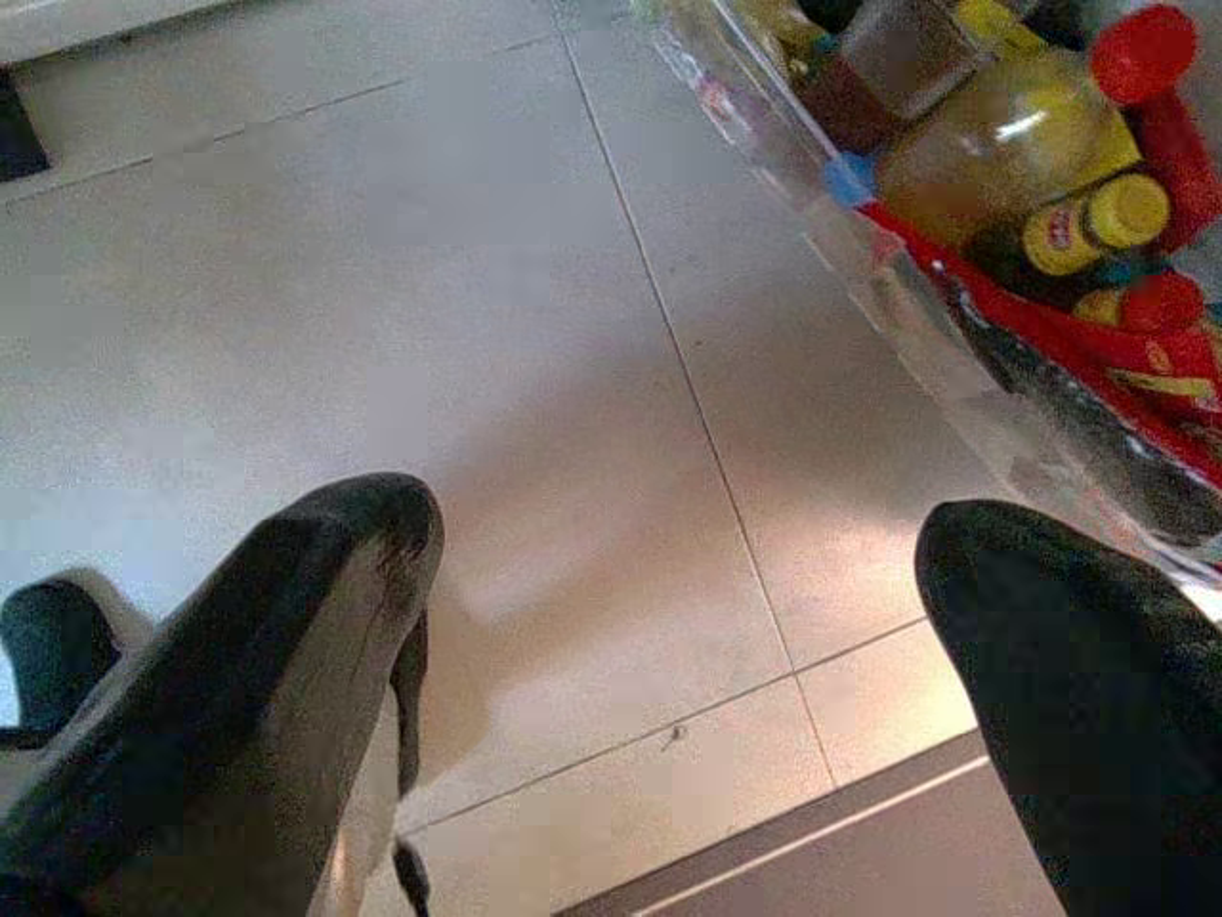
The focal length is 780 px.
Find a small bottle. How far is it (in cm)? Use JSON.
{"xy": [1121, 214], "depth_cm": 33.3}
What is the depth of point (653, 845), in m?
0.693
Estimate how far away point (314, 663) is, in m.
0.066
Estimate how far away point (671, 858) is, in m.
0.696
